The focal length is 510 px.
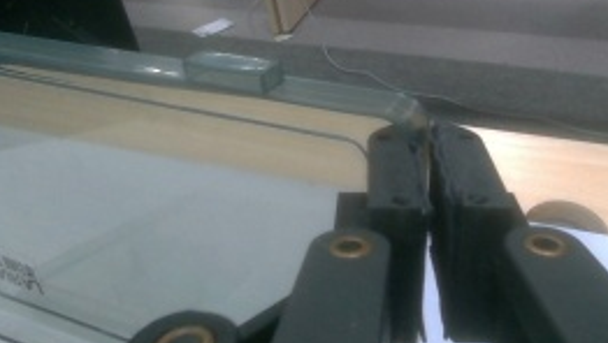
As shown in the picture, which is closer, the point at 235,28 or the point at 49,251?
the point at 49,251

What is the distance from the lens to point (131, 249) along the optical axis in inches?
7.78

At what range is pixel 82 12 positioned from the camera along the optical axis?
1.288 metres

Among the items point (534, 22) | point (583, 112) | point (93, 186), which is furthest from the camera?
point (534, 22)

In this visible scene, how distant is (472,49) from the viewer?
1.586 m

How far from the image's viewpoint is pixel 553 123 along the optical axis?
127.9 centimetres

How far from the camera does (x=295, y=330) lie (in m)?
0.057

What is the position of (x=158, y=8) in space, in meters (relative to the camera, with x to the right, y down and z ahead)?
(-0.593, -0.682, 2.144)

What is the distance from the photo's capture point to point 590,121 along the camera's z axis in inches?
49.70

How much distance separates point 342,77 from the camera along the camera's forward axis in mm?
1579

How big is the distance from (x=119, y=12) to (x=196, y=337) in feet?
4.666

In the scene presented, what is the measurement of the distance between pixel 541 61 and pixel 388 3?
2.187 feet

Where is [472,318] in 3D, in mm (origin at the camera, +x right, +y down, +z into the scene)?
(26, 23, 77)

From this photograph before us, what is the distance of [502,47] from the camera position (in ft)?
5.169

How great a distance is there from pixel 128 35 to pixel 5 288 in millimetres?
1268

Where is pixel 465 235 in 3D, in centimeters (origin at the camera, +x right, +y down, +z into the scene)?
(2.5, 1.0, 7.5)

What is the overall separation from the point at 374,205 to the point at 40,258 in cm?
18.5

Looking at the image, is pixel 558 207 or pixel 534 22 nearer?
pixel 558 207

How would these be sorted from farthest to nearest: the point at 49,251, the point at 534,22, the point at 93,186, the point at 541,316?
the point at 534,22
the point at 49,251
the point at 93,186
the point at 541,316

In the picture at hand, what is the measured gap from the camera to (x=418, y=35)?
5.570ft

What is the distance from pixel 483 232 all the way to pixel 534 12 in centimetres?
190.9

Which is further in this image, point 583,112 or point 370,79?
point 370,79

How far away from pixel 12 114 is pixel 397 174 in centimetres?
15.8
